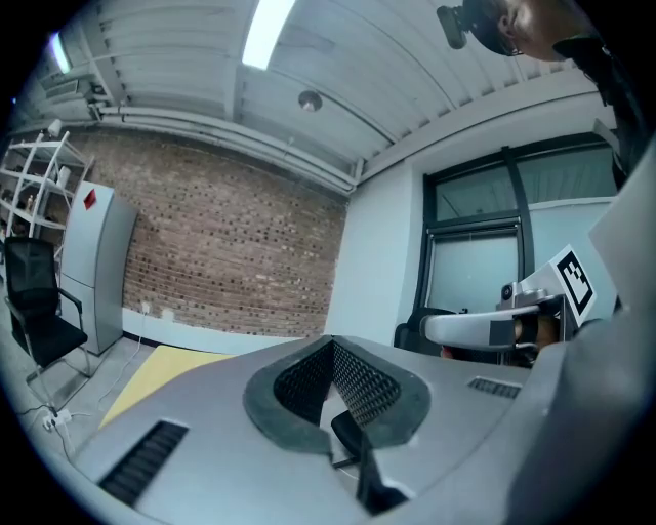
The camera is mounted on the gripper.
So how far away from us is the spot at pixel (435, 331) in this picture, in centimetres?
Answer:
11.2 cm
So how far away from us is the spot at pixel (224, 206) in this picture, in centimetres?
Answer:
148.0 cm
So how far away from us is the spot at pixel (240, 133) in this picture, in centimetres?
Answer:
123.0 cm
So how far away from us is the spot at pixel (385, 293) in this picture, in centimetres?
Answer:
136.3 cm
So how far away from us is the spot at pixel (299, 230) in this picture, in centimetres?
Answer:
193.5 cm
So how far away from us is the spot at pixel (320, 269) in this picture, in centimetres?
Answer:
207.5 cm
